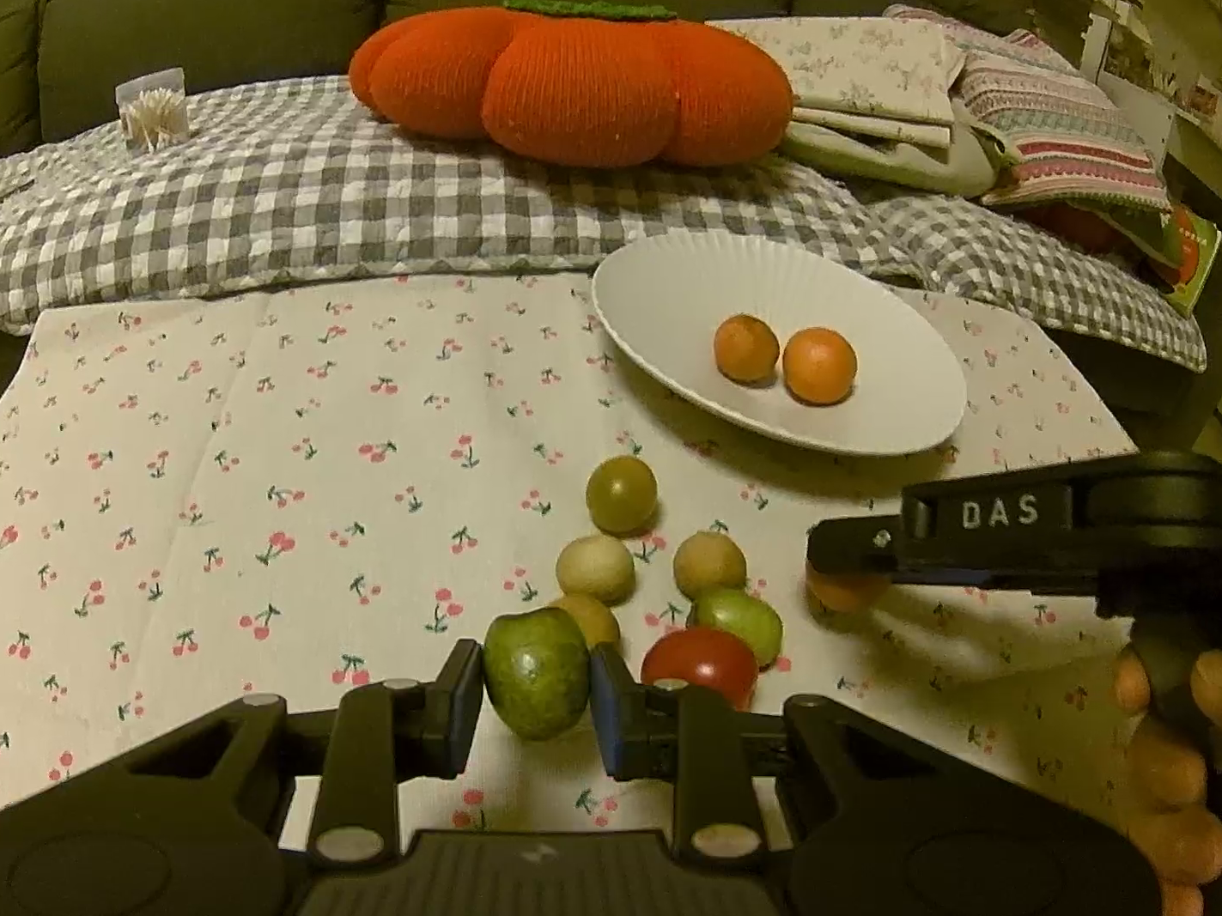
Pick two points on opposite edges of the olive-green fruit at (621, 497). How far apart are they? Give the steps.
Actual span: about 2.9 cm
Opposite edges: (586, 500), (658, 494)
Span in pixels = sqrt((658 - 586)^2 + (500 - 494)^2) = 72 px
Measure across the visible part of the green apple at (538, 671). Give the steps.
Actual span: about 2.9 cm
Opposite edges: (527, 613), (551, 738)
Span in pixels = sqrt((551 - 527)^2 + (738 - 613)^2) = 127 px
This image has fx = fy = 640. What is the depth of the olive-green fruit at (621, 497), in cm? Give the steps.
Depth = focal length * actual span / span in pixels = 640 * 2.9 / 72 = 25.8 cm
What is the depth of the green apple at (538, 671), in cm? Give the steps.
Depth = focal length * actual span / span in pixels = 640 * 2.9 / 127 = 14.6 cm
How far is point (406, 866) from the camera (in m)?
0.057
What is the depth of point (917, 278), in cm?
39.9
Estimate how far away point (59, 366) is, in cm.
32.8
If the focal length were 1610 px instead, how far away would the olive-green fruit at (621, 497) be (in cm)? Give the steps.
Depth = focal length * actual span / span in pixels = 1610 * 2.9 / 72 = 64.8 cm
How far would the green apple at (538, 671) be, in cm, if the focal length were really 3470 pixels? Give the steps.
Depth = focal length * actual span / span in pixels = 3470 * 2.9 / 127 = 79.2 cm
